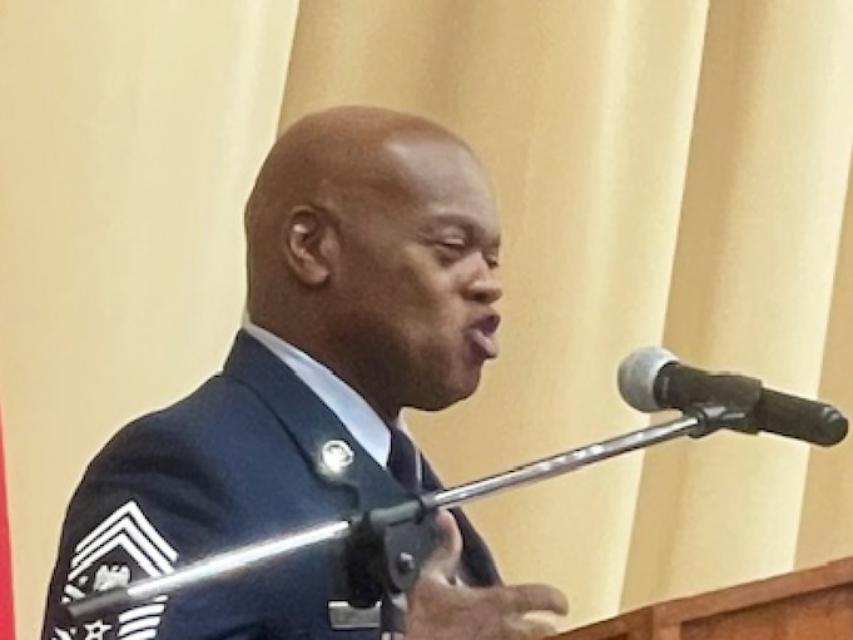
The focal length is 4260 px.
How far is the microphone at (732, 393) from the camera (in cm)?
282.9
